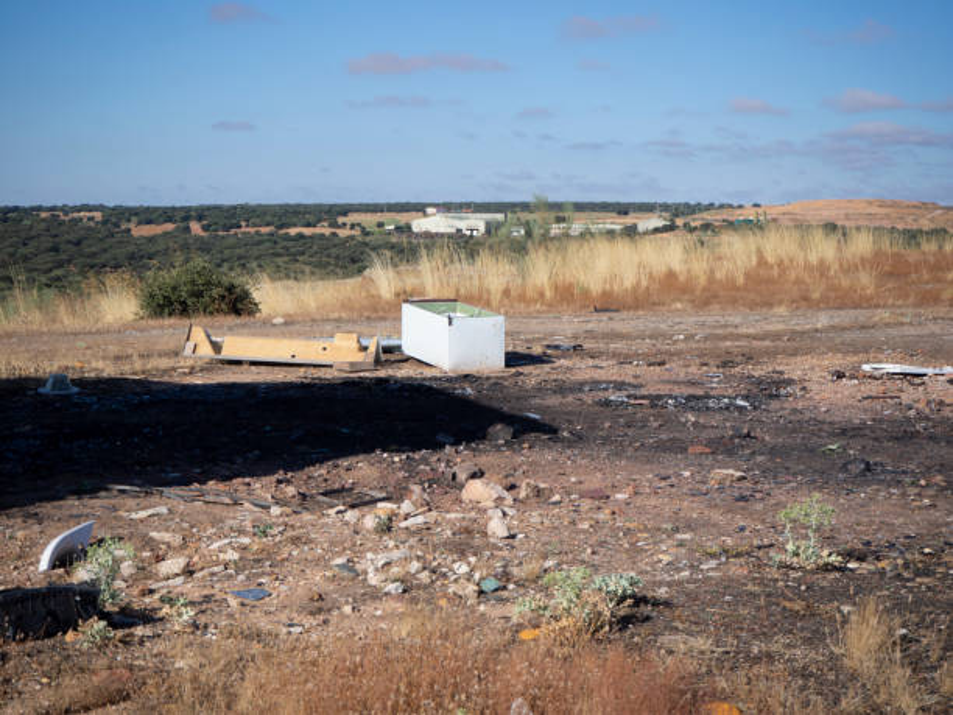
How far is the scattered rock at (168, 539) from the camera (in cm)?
472.7
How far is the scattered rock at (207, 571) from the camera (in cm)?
434.8
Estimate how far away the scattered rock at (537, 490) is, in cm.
572.7
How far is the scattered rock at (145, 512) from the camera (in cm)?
509.4
